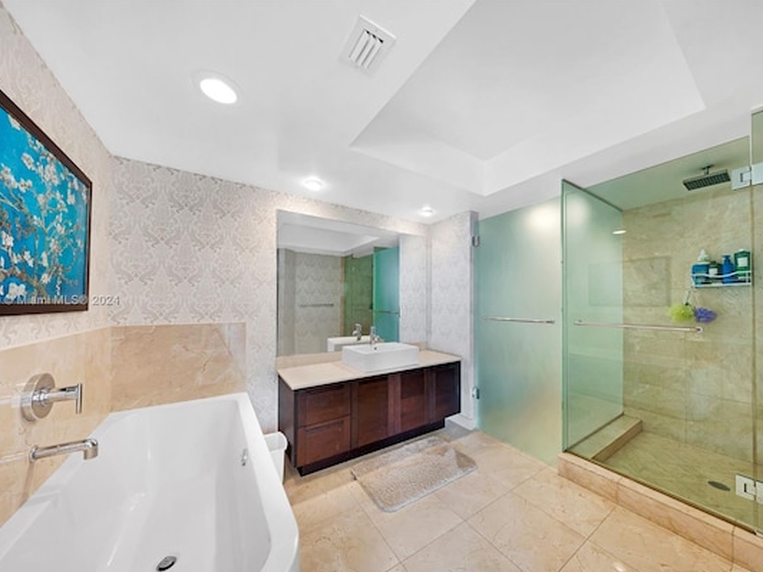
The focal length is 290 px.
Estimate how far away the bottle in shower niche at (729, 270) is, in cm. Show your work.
Edges: (727, 254), (728, 283)
Real size ≈ 20.9 cm
Apparent size = √((728 − 727)² + (283 − 254)²) = 29 px
Distance = focal length × real size / apparent size = 290 × 20.9 / 29 = 209.0 cm
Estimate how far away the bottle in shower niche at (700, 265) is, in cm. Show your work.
Edges: (702, 249), (699, 286)
Real size ≈ 27.9 cm
Apparent size = √((702 − 699)² + (286 − 249)²) = 37 px
Distance = focal length × real size / apparent size = 290 × 27.9 / 37 = 218.7 cm
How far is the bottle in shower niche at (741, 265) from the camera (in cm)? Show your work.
Edges: (742, 249), (743, 282)
Real size ≈ 22.0 cm
Apparent size = √((743 − 742)² + (282 − 249)²) = 33 px
Distance = focal length × real size / apparent size = 290 × 22.0 / 33 = 193.3 cm
